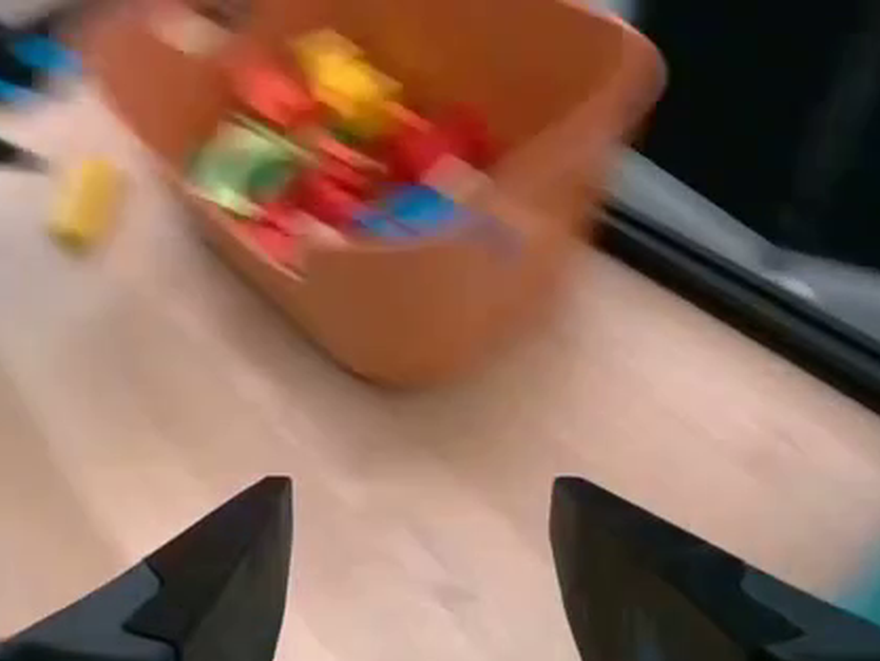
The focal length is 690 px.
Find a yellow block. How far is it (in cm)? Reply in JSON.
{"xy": [91, 182], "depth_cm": 47.0}
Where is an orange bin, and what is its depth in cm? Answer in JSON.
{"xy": [416, 305], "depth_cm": 28.5}
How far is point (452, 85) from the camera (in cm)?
40.6
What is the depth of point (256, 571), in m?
0.08
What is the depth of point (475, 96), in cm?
39.4
